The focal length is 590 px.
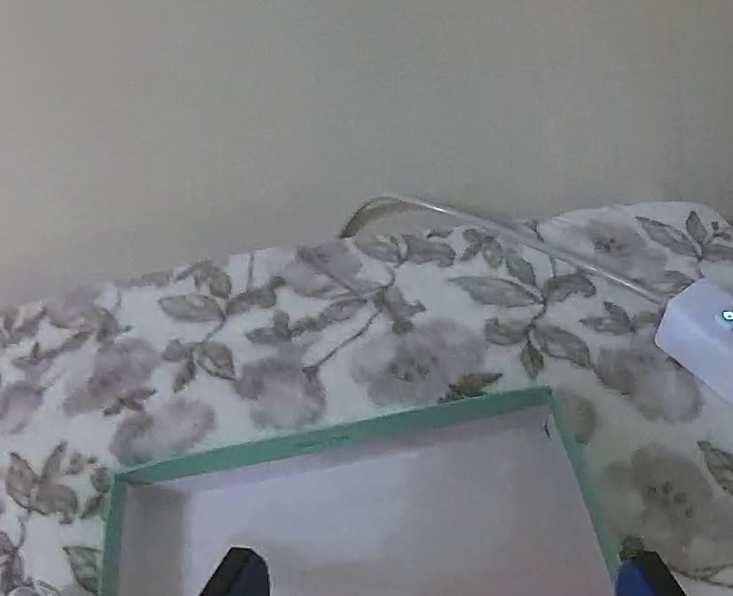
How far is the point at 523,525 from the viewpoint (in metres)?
0.251

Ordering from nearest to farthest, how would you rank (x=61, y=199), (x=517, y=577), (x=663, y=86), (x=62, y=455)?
1. (x=517, y=577)
2. (x=62, y=455)
3. (x=663, y=86)
4. (x=61, y=199)

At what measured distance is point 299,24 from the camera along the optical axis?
0.368 m

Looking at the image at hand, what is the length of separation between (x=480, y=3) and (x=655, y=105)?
156mm

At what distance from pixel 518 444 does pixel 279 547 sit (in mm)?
131

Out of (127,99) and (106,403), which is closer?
(106,403)

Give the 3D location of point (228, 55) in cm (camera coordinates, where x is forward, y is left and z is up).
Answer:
(38.0, 9.9, 17.2)

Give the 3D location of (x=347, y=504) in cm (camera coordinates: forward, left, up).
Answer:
(27.5, 1.1, -10.1)

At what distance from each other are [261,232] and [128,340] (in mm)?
138

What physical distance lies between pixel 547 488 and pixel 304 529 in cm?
12.1

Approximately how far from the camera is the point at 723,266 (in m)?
0.361

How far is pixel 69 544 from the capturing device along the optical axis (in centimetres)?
28.6

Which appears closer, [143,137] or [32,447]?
[32,447]

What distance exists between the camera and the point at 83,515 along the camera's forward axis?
299 millimetres

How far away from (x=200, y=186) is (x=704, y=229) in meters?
0.389

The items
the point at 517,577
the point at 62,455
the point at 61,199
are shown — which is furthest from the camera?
the point at 61,199

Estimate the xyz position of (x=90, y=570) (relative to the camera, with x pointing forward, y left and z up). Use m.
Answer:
(0.273, 0.158, -0.142)

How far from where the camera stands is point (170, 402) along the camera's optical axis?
0.349 meters

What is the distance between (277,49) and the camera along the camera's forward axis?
379 millimetres

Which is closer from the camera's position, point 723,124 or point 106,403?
point 106,403

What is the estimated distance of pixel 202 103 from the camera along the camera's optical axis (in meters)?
0.400

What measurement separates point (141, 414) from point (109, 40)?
26.4 centimetres

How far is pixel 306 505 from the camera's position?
278 mm
